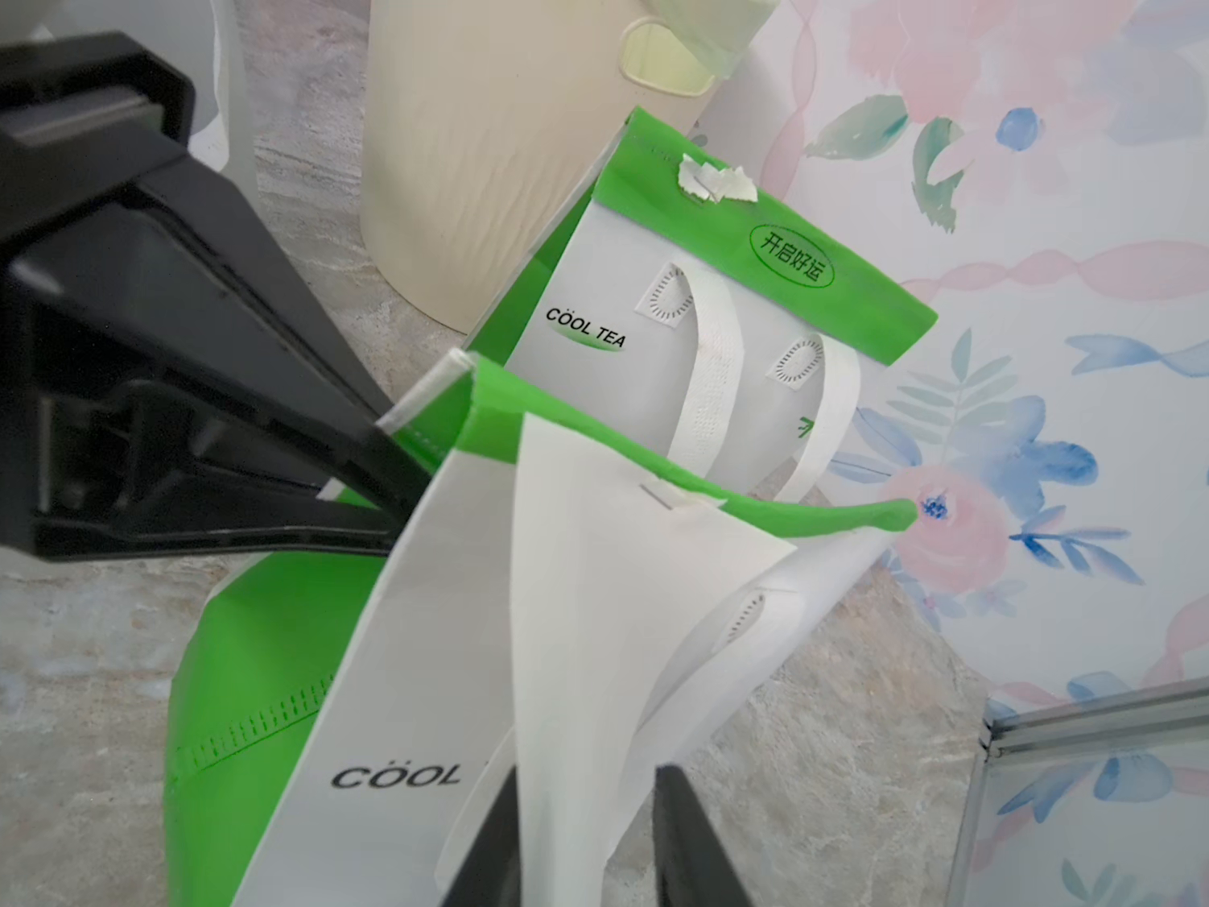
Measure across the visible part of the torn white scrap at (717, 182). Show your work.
Real size ~ 3.4 cm
Edges: (678, 174), (758, 192)
Size in pixels = sqrt((758 - 678)**2 + (192 - 174)**2) = 82 px
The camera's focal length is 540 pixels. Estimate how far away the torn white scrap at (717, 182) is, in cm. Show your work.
Depth = focal length * real size / size in pixels = 540 * 3.4 / 82 = 22.4 cm
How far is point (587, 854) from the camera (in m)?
0.08
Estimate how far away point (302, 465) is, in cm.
12.4
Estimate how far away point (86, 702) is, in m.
0.27
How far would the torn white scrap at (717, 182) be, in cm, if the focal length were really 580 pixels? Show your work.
Depth = focal length * real size / size in pixels = 580 * 3.4 / 82 = 24.0 cm
